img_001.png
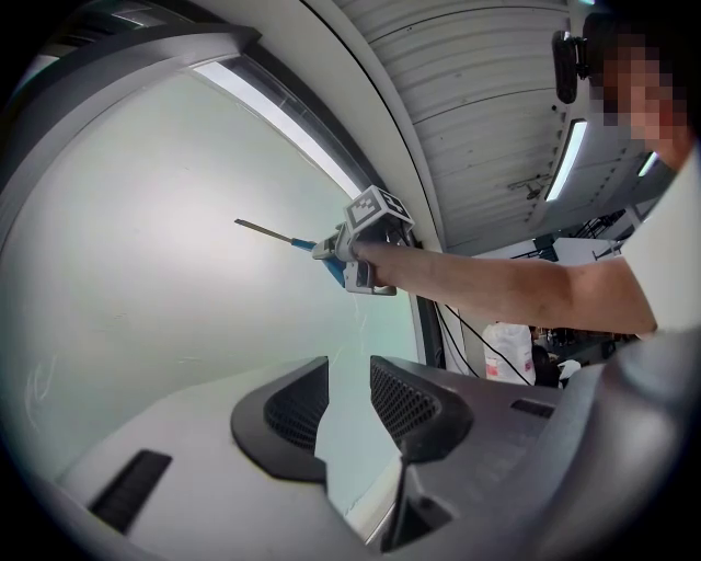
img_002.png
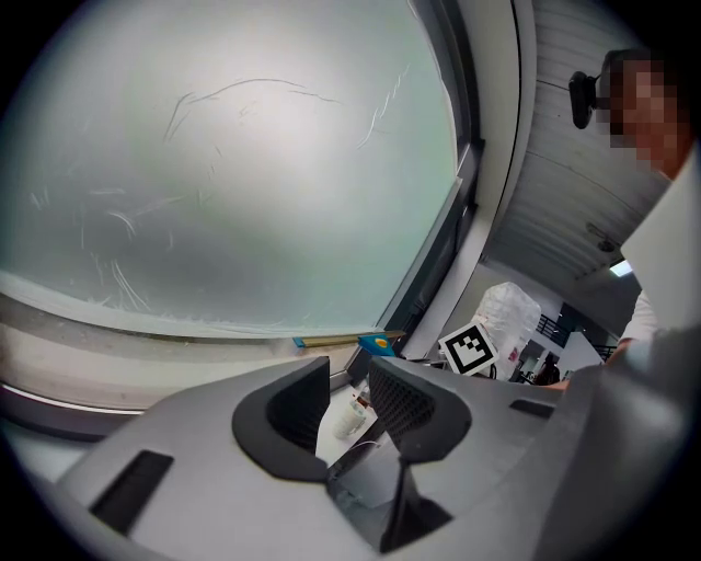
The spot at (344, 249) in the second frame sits 498 millimeters from the camera.
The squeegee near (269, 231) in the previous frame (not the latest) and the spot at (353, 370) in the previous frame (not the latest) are 436 millimeters apart.
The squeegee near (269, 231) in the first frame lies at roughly 341 millimeters from the camera.
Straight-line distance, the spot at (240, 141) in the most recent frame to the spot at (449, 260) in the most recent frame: 2000 millimeters.
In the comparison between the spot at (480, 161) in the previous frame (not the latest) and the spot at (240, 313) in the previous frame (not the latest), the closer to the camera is the spot at (240, 313) in the previous frame (not the latest).
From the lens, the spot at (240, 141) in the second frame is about 195 millimeters away.
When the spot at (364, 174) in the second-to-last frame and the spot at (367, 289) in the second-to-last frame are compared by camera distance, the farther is the spot at (364, 174) in the second-to-last frame.
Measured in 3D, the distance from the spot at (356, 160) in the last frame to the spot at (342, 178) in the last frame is 66 millimeters.
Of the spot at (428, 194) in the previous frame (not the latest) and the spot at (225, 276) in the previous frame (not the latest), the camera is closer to the spot at (225, 276) in the previous frame (not the latest).
